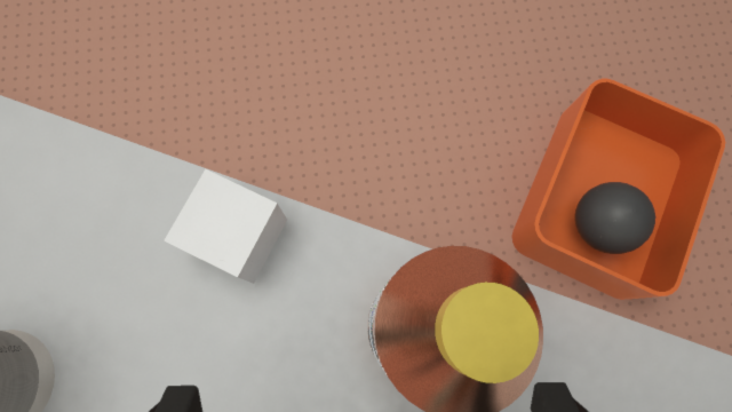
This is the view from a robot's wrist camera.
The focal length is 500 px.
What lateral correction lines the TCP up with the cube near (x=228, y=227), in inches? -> 2.9 inches left.
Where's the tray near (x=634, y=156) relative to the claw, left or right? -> Right, no doubt.
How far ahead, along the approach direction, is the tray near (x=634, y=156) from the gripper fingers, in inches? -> Approx. 9.0 inches.
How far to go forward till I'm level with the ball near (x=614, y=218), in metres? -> 0.164 metres ahead.
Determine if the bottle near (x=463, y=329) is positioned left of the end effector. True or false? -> False.
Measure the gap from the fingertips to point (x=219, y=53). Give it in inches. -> I'd put it at 11.4 inches.
